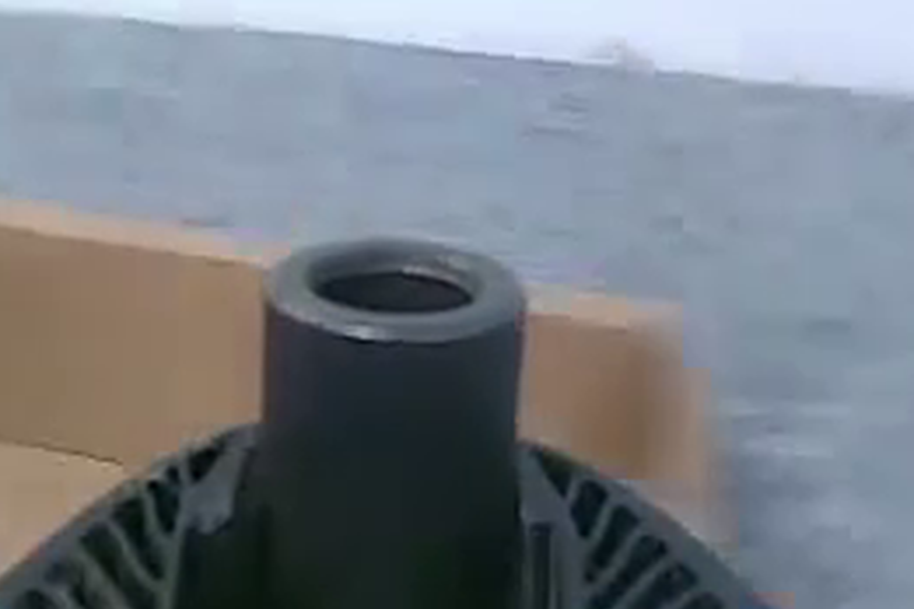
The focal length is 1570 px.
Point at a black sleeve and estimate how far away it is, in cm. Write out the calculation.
Pixel: (390, 477)
Edges: (263, 508), (519, 513)
Apparent span = √((519 - 263)² + (513 - 508)²) = 256 px
Actual span ≈ 1.8 cm
Depth = focal length × actual span / apparent span = 1570 × 1.8 / 256 = 11.0 cm
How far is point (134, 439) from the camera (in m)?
0.23
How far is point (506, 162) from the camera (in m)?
0.31
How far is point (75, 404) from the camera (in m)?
0.23
